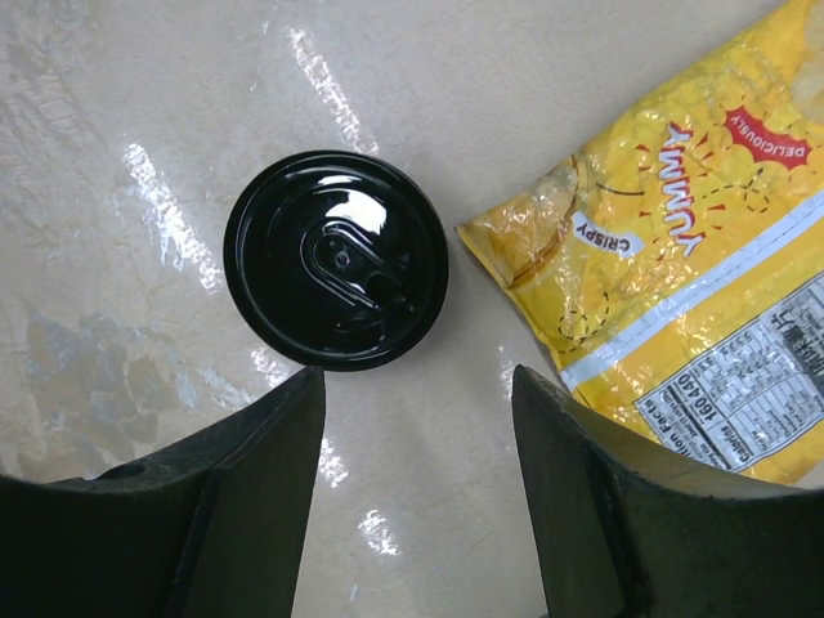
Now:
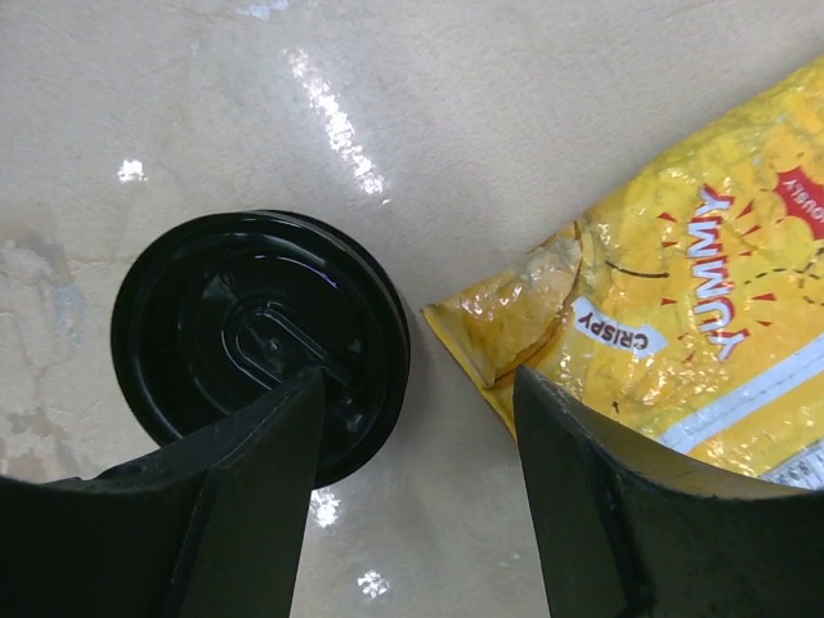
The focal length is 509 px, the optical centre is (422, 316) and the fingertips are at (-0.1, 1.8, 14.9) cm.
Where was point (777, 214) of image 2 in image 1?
[726, 143]
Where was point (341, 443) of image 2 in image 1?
[401, 325]
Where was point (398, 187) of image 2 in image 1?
[432, 134]
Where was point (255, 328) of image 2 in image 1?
[328, 245]
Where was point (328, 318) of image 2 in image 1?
[386, 233]
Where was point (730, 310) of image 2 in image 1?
[691, 218]
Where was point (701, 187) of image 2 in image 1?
[668, 124]
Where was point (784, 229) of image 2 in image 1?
[732, 155]
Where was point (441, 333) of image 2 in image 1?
[471, 245]
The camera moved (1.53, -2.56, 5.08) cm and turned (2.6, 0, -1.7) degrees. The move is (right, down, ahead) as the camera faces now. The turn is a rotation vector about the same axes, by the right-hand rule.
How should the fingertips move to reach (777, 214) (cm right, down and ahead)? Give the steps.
Same point in image 1: (726, 143)
Lens distortion: small
Corrected for the turn = (726, 143) rotated by (-2.6, 0, 1.7) degrees = (726, 177)
Parallax in x = 726 - 777 = -51 px
Pixels from centre = 726 - 422 = 304 px
Depth = (focal length * move right - pixels from centre * move ahead) / parallax = (509 * 1.53 - 304 * 5.08) / (-51) = (778.77 - 1544.32) / (-51) = -765.55 / (-51) = 15.0 cm
Right of the camera ~ 10.7 cm
Down from the camera ~ -3.1 cm
Offset = (right, down, depth) - fingertips = (10.7, -3.1, 15.0) - (-0.1, 1.8, 14.9) = (10.8, -4.9, 0.1) cm
Between the fingers? no
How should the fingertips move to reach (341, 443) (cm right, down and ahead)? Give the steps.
Same point in image 1: (401, 325)
Lens distortion: small
Corrected for the turn = (401, 325) rotated by (-2.6, 0, 1.7) degrees = (400, 348)
Parallax in y = 348 - 443 = -95 px
Pixels from centre = 348 - 316 = 32 px
Depth = (focal length * move down - pixels from centre * move ahead) / parallax = (509 * (-2.56) - 32 * 5.08) / (-95) = (-1303.04 - 162.56) / (-95) = -1465.6 / (-95) = 15.4 cm
Right of the camera = (x - centre x) * depth / focal length = (341 - 422) * 15.4 / 509 = -2.5 cm
Down from the camera = (y - centre y) * depth / focal length = (443 - 316) * 15.4 / 509 = 3.8 cm
Offset = (right, down, depth) - fingertips = (-2.5, 3.8, 15.4) - (-0.1, 1.8, 14.9) = (-2.4, 2.0, 0.5) cm
Between the fingers? maybe
